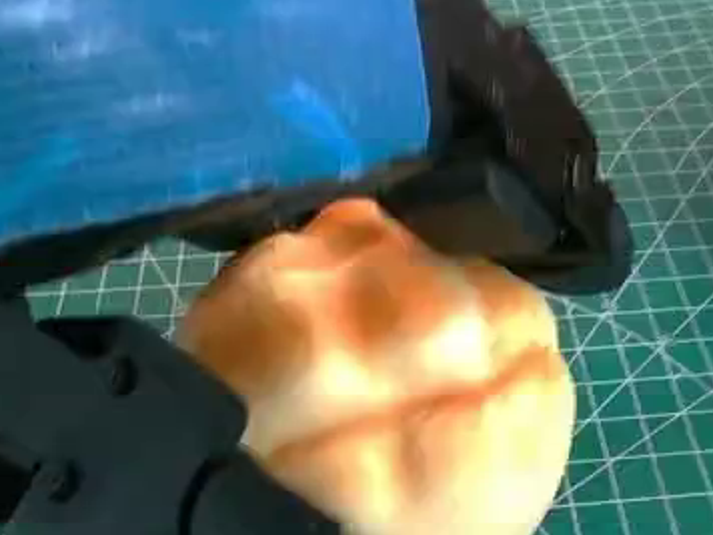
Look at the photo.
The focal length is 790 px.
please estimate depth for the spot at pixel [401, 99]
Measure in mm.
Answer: 64 mm
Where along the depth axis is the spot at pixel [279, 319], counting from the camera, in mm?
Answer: 104 mm
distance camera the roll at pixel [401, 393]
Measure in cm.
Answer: 10.2 cm
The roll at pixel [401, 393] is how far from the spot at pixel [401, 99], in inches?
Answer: 1.9 in
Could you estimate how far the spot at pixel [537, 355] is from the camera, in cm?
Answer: 10.9 cm
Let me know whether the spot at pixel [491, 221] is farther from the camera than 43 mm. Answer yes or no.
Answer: Yes
